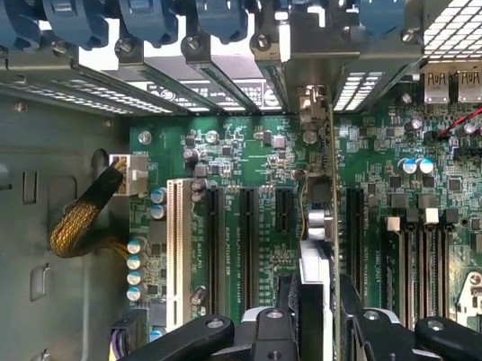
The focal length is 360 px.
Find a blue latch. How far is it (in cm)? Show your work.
Position in the image: (220, 0)
Opposite edges: (197, 8), (242, 3)
Apparent span = sqrt((242 - 197)^2 + (8 - 3)^2) = 45 px
Real span: about 1.1 cm
Distance = focal length * real span / apparent span = 360 * 1.1 / 45 = 8.8 cm
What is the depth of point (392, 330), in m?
0.099
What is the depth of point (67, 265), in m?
0.174
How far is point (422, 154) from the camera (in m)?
0.206
